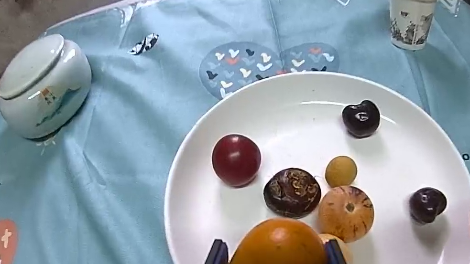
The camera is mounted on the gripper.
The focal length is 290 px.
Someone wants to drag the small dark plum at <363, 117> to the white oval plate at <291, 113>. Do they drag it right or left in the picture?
Left
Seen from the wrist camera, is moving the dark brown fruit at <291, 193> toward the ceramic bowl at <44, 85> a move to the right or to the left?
Left
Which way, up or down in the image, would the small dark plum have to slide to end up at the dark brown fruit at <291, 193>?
Down
